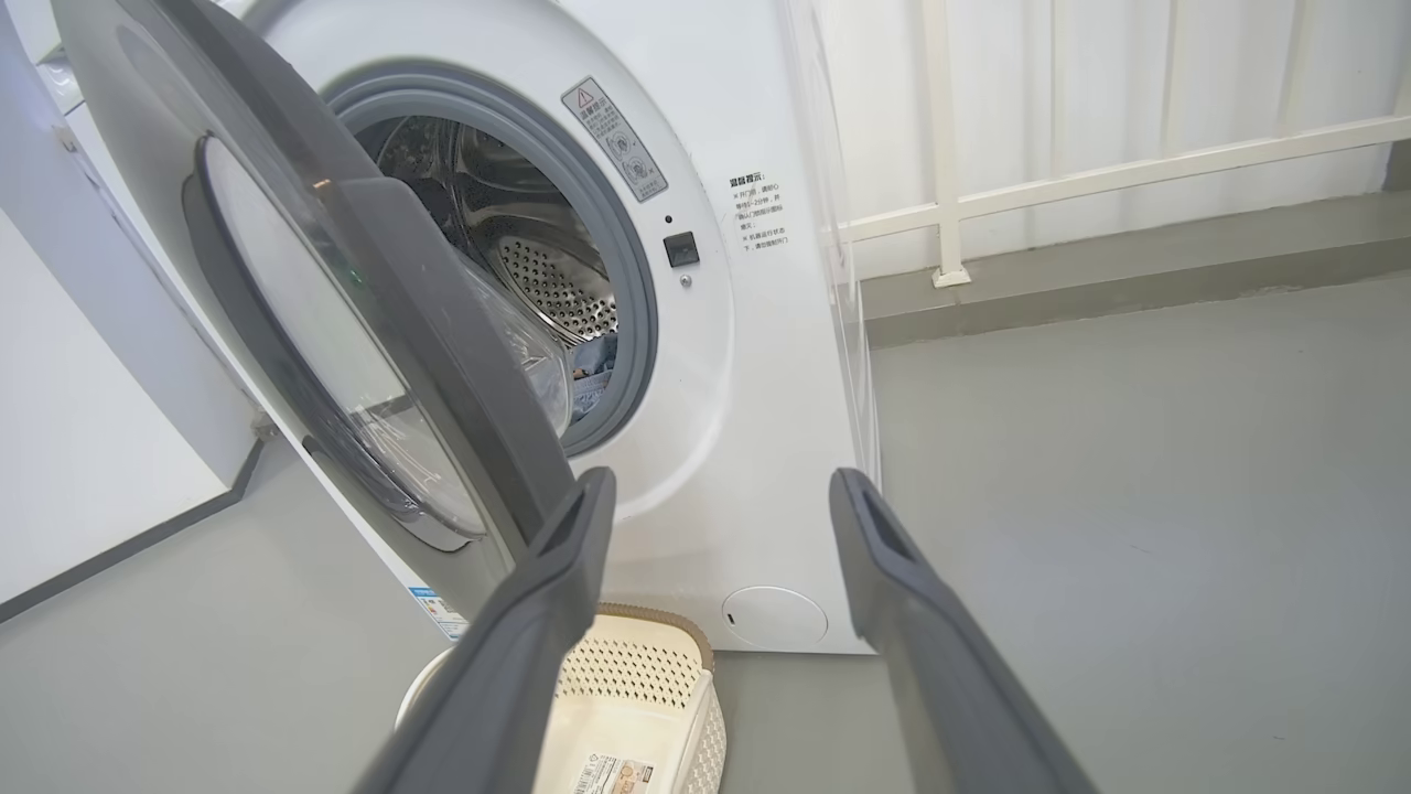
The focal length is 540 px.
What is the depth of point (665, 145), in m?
0.328
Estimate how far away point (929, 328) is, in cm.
103.6
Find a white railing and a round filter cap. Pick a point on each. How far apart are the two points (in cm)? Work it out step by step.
White railing: pixel (1103, 178), depth ≈ 94.2 cm
Round filter cap: pixel (775, 615), depth ≈ 50.7 cm
Difference across the image ≈ 88.5 cm
Depth difference = 94.2 - 50.7 = 43.5 cm
Distance = sqrt(difference across the image^2 + depth difference^2) = sqrt(88.5^2 + 43.5^2) = 98.6 cm
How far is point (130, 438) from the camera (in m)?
1.250
